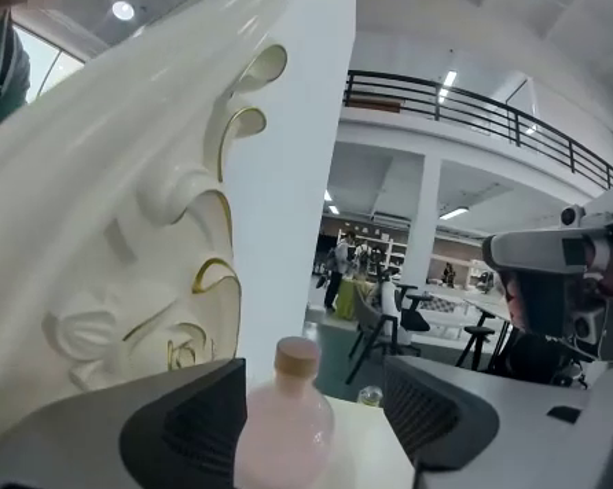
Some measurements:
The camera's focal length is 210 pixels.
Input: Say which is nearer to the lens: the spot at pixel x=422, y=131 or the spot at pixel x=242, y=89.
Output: spot at pixel x=242, y=89
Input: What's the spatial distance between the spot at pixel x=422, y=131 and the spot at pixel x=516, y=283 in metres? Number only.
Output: 2.77
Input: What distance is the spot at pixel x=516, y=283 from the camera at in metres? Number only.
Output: 0.12
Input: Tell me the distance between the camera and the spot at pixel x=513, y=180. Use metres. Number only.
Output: 1.93
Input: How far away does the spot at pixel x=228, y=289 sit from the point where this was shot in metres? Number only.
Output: 0.15
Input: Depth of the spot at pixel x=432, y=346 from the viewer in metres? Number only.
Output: 2.40
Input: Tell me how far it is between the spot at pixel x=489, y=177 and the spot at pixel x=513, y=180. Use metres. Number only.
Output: 0.32
